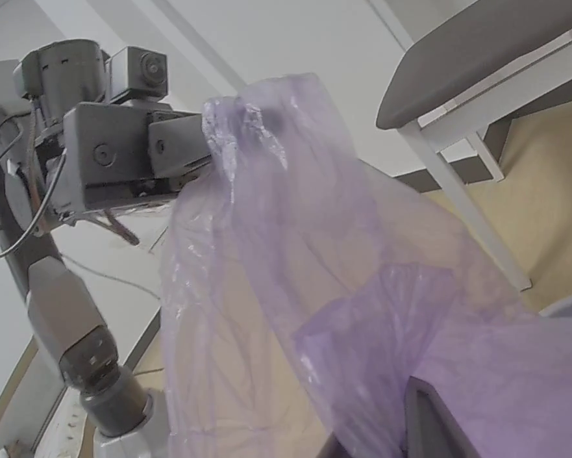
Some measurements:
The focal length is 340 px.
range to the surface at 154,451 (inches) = 15
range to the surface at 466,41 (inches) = 14
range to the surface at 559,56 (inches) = 10
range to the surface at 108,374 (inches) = 16
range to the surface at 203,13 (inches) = 40
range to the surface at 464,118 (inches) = 14
